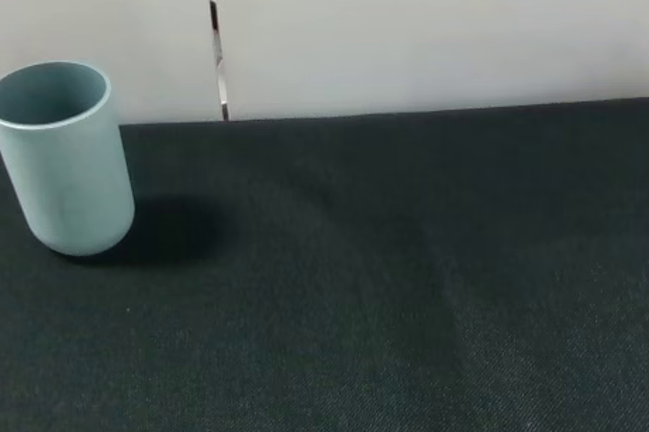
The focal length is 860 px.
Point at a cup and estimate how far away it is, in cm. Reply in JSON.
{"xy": [86, 199], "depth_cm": 51.5}
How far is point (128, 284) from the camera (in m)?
0.53
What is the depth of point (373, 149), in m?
0.62
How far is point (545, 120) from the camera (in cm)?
64.6
